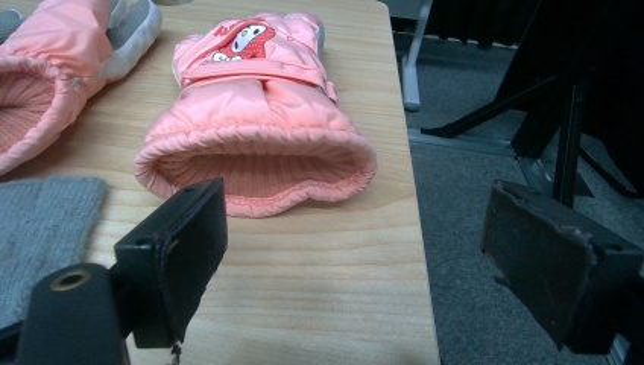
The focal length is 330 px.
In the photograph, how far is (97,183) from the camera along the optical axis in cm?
15.5

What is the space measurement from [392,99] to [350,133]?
0.13 meters

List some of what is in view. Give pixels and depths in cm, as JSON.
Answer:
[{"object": "printed pink glove", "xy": [260, 125], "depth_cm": 12.0}]

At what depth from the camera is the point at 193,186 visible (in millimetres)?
89

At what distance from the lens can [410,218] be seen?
0.16m

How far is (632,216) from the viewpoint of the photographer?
1.05 meters

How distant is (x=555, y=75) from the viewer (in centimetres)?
103.5

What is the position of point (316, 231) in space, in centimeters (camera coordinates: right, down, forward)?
(-0.2, 2.2, 15.1)

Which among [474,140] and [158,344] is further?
[474,140]

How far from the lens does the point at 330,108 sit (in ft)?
0.45

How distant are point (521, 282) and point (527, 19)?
232.2cm

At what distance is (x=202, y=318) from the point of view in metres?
0.12

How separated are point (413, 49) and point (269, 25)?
154.7cm

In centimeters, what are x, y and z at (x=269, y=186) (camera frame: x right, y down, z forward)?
(-2.3, 0.1, 15.1)

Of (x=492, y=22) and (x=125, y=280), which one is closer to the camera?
(x=125, y=280)

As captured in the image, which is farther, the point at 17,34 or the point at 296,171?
the point at 17,34

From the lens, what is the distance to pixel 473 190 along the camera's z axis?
1081 millimetres

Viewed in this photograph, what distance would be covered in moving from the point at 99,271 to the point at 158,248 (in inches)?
0.45
